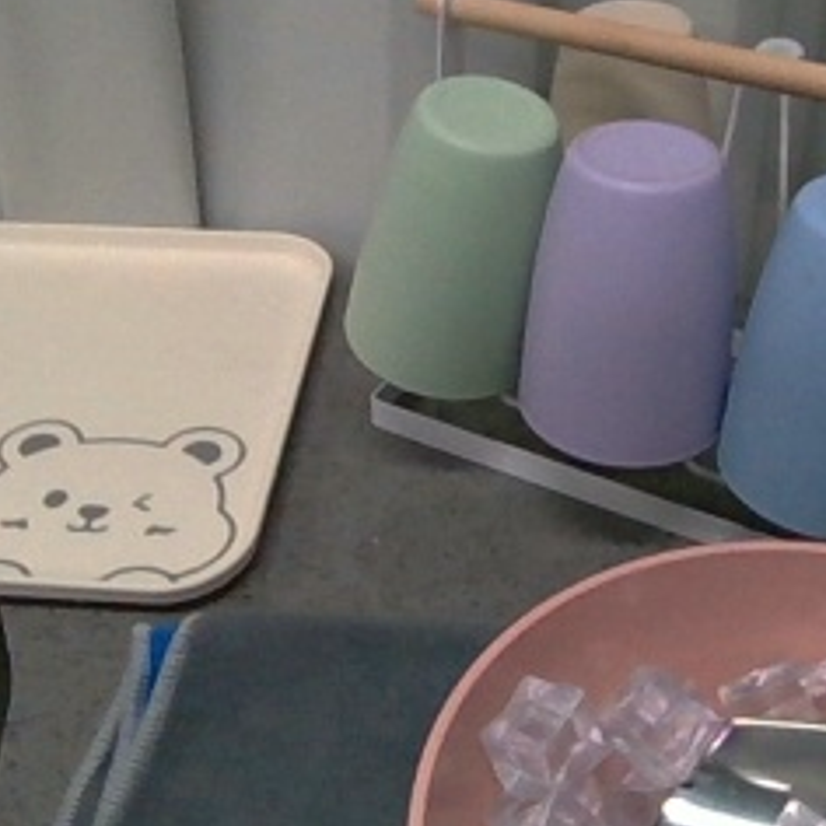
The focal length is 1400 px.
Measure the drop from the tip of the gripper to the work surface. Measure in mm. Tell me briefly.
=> I'd estimate 283mm.
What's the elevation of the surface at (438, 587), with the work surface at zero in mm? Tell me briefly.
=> It's 0mm up.
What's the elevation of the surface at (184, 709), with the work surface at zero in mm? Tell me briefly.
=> It's 17mm up.
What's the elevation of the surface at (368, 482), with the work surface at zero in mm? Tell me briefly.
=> Its height is 0mm.
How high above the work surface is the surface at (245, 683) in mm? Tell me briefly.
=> It's 17mm up.
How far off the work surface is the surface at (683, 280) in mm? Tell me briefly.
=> It's 128mm up.
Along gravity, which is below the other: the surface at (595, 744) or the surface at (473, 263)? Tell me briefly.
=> It's the surface at (595, 744).
